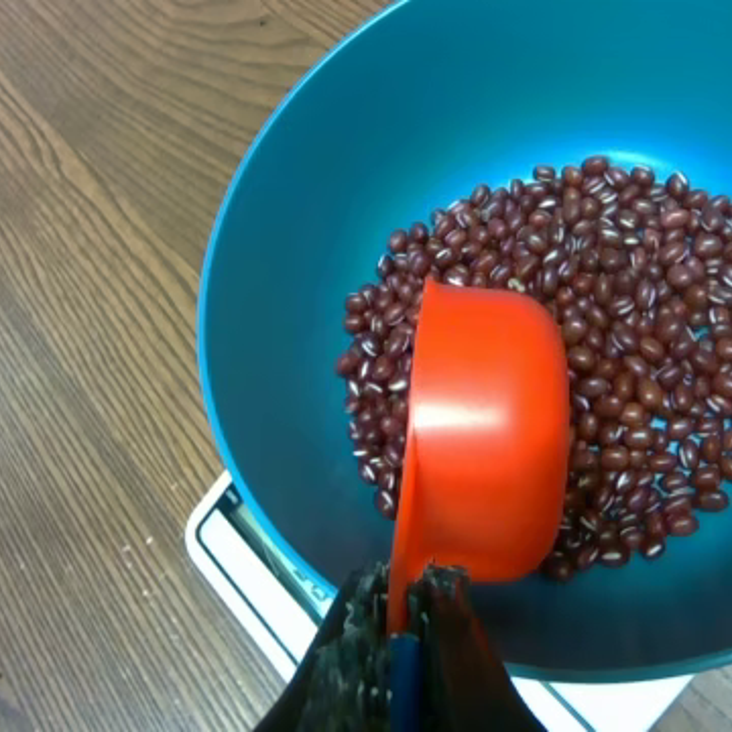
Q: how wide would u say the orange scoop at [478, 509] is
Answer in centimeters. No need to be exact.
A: 3 cm.
